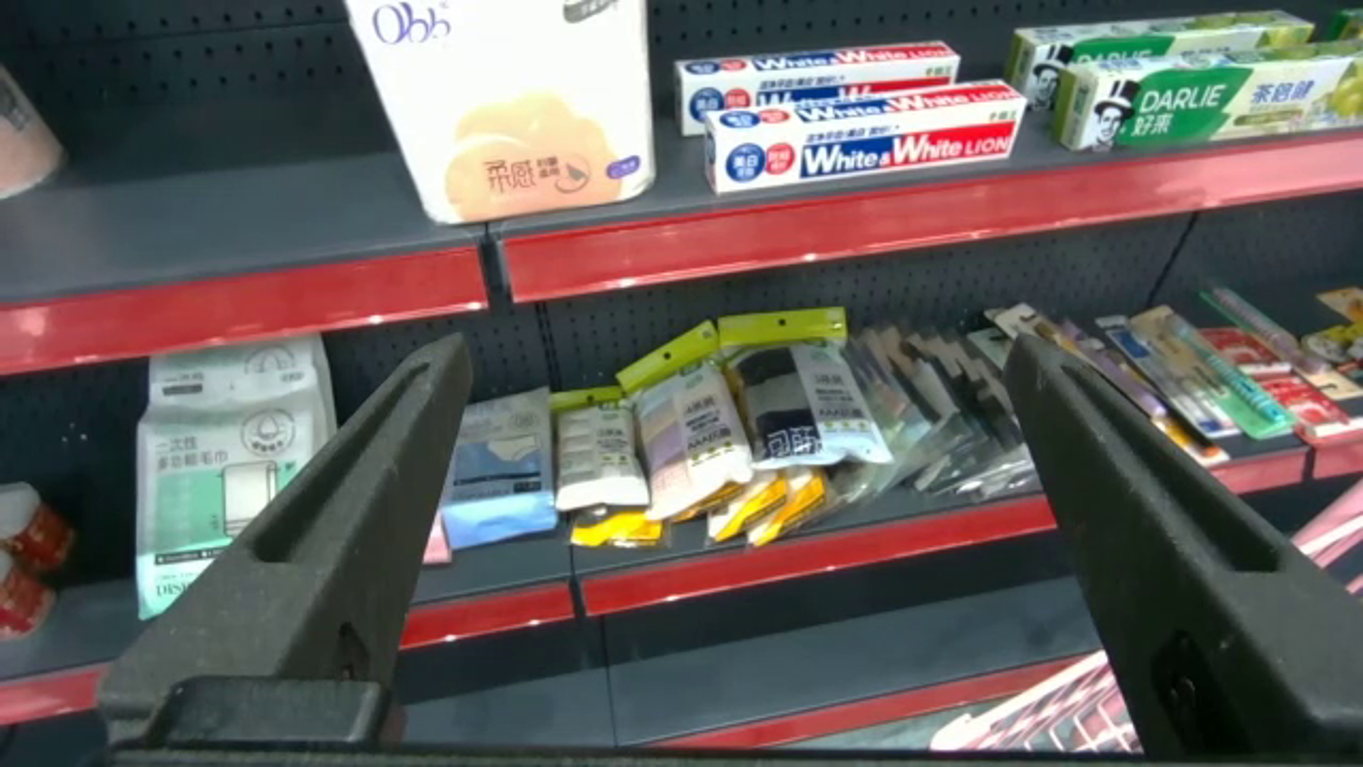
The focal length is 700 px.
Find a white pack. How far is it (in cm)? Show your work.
Location: (507, 77)
Opposite edges: (386, 112), (648, 96)
Apparent span = sqrt((648 - 386)^2 + (112 - 96)^2) = 262 px
Physical span: about 15.2 cm
Depth = focal length * physical span / apparent span = 700 * 15.2 / 262 = 40.6 cm
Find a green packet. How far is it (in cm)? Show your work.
Location: (1176, 99)
Opposite edges: (1204, 56), (1211, 139)
Apparent span = sqrt((1211 - 1204)^2 + (139 - 56)^2) = 83 px
Physical span: about 5.8 cm
Depth = focal length * physical span / apparent span = 700 * 5.8 / 83 = 48.9 cm
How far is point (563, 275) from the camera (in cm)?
45.1
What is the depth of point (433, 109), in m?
0.400
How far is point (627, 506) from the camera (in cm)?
77.9
